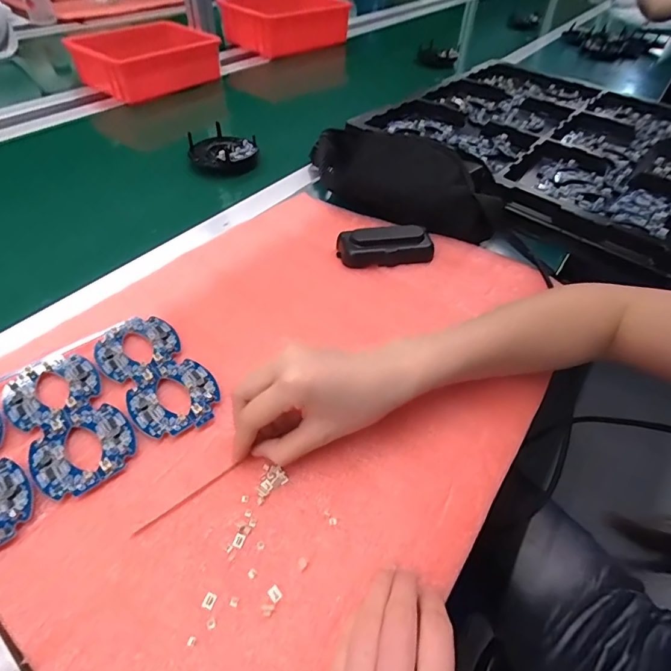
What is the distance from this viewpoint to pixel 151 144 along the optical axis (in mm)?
983

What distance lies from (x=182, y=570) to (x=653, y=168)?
825mm

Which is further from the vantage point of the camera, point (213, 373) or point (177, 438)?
point (213, 373)

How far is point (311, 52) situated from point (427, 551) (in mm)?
1205

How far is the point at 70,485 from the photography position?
0.936 ft

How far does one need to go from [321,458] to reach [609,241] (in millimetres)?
443

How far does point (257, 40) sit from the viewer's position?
3.343 feet

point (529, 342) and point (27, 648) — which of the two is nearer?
point (27, 648)

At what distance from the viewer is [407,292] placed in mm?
446

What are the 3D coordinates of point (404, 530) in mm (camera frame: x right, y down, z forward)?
(47, 133, 282)

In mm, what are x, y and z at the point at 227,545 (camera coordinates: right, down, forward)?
(-70, 137, 270)

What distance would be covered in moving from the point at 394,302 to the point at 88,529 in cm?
32.0

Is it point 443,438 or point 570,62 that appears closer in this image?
point 443,438

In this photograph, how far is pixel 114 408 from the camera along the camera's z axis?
1.062 feet

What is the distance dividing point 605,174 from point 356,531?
64.7 centimetres

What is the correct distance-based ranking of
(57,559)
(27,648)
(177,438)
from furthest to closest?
(177,438)
(57,559)
(27,648)

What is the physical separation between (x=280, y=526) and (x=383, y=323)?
0.209 metres

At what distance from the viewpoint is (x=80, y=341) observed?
0.367 metres

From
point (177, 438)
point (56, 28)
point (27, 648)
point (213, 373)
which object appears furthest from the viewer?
point (56, 28)

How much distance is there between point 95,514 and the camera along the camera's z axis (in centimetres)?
27.7

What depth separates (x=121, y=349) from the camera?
1.192ft

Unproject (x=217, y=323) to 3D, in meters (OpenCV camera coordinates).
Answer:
(-0.111, -0.011, 0.391)

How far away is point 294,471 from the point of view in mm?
305
